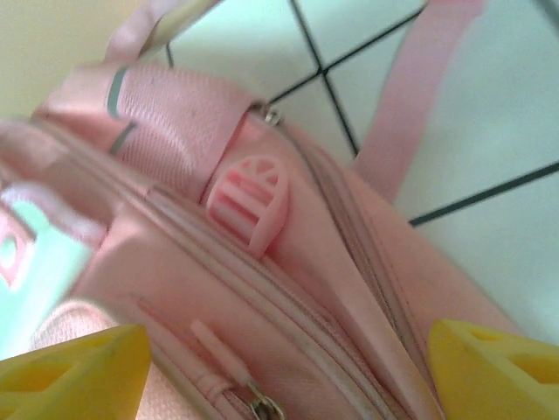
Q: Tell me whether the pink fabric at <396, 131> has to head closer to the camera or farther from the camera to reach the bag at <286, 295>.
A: Closer.
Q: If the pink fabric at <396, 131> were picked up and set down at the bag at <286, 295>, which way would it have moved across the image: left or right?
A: Left.
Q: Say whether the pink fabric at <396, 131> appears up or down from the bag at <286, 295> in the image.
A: Up.
